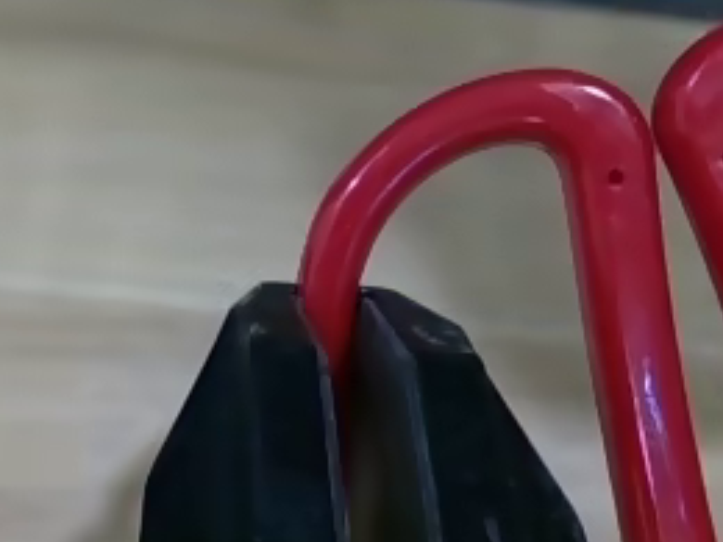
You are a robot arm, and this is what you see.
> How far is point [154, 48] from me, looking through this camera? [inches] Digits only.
10.6
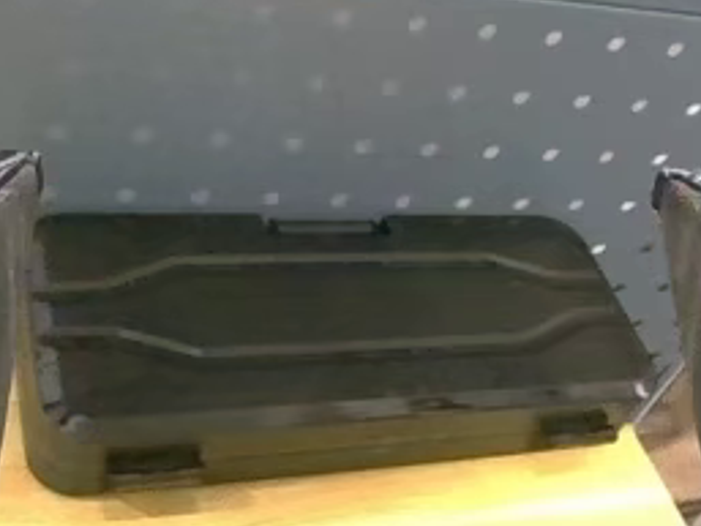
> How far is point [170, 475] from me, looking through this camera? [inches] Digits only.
11.9
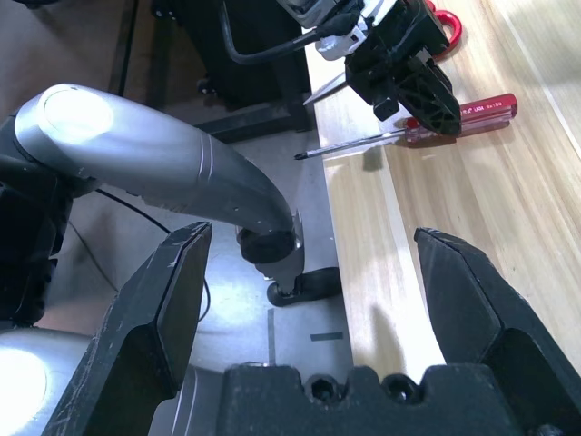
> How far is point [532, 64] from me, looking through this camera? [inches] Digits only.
11.8
